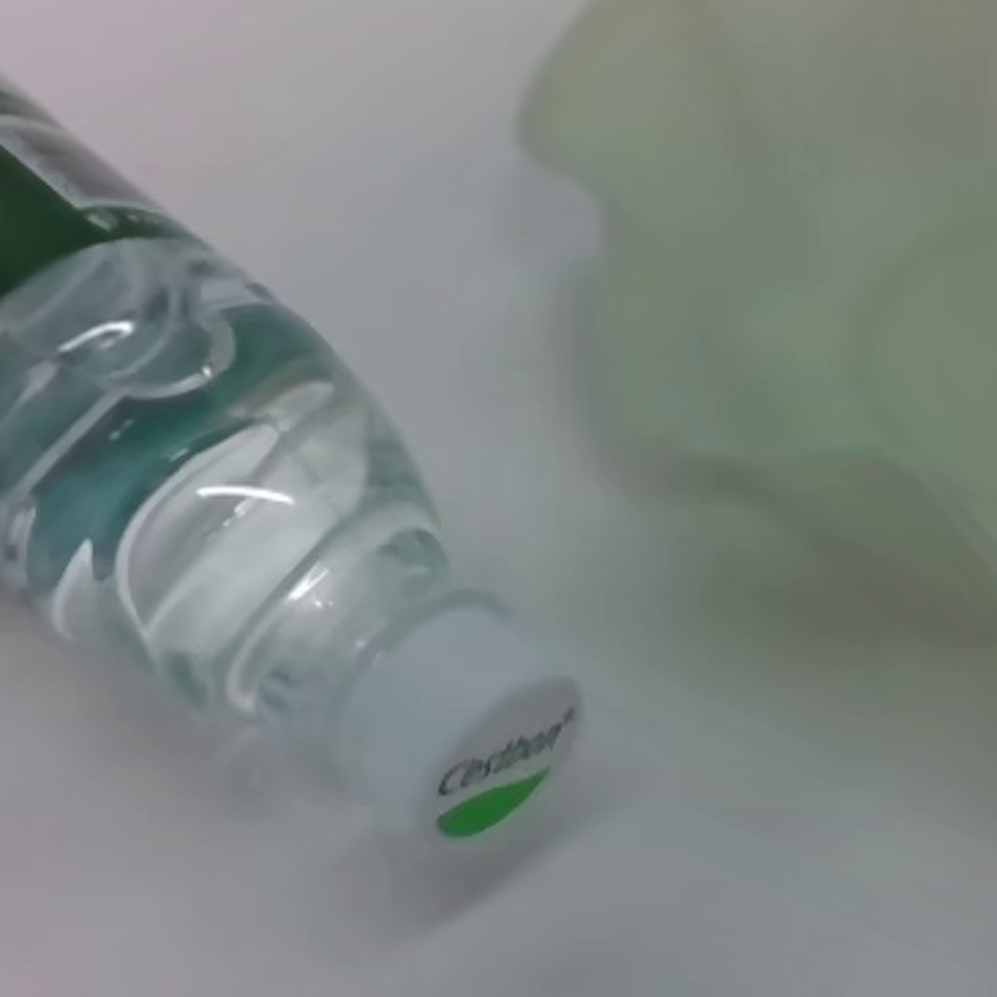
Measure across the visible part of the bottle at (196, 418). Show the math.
Real span ≈ 5.8 cm
Edges: (36, 610), (287, 309)
Span in pixels = sqrt((287 - 36)^2 + (610 - 309)^2) = 392 px
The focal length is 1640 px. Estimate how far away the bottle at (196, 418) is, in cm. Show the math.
Distance from the camera = focal length * real span / span in pixels = 1640 * 5.8 / 392 = 24.3 cm
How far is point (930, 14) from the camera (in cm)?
35.0
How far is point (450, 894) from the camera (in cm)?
24.8
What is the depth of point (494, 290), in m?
0.339
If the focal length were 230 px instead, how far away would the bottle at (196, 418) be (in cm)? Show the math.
Distance from the camera = focal length * real span / span in pixels = 230 * 5.8 / 392 = 3.4 cm
